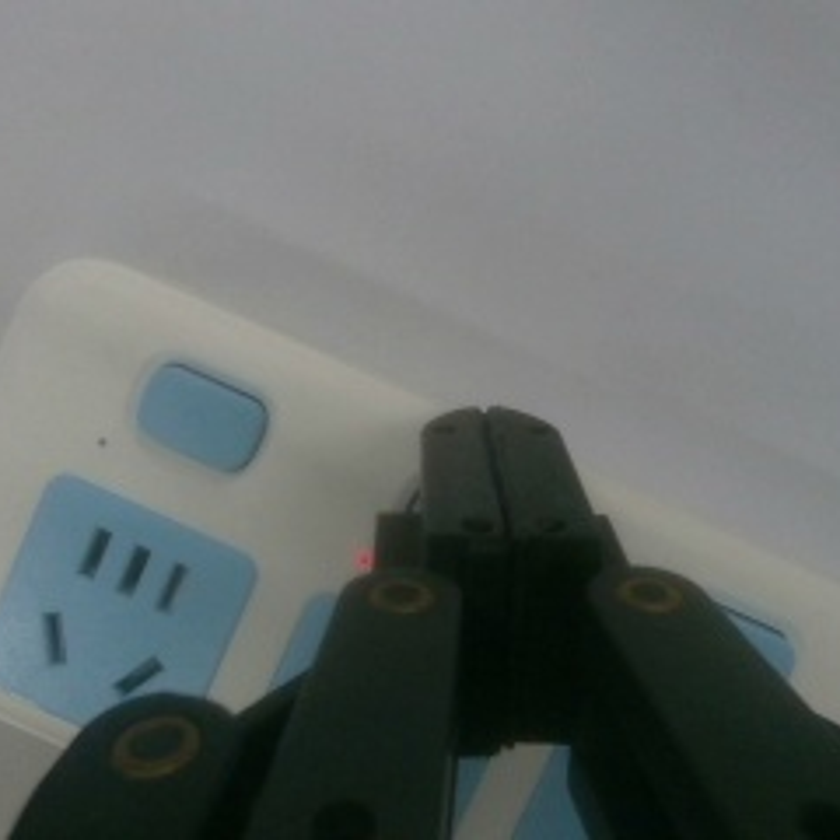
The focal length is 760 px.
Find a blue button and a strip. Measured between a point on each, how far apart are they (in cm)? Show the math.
Blue button: pixel (201, 414), depth ≈ 11.1 cm
Strip: pixel (5, 509), depth ≈ 11.3 cm
Gap across the image ≈ 3.3 cm
Depth gap = 11.3 − 11.1 = 0.2 cm
Distance = √(gap across the image² + depth gap²) = √(3.3² + 0.2²) = 3.3 cm
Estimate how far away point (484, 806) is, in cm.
11.2
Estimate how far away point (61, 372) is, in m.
0.112
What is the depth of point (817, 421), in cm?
14.0
